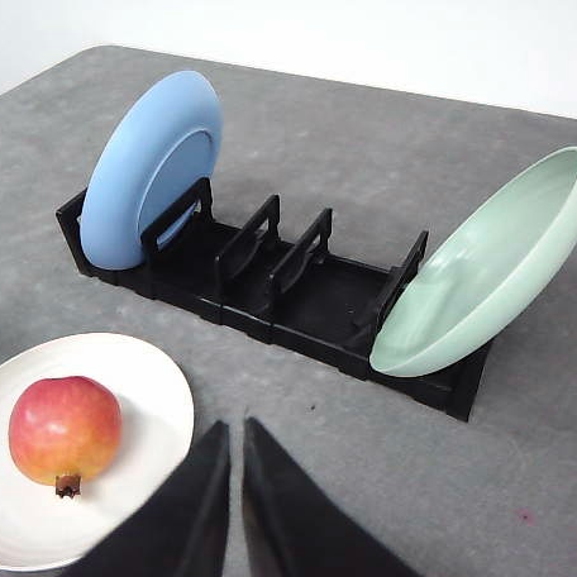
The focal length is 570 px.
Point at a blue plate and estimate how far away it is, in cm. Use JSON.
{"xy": [163, 146], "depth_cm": 46.6}
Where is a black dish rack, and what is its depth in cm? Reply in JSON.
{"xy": [306, 300], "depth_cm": 52.7}
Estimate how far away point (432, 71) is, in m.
0.76
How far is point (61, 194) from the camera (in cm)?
72.0
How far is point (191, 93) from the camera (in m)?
0.48
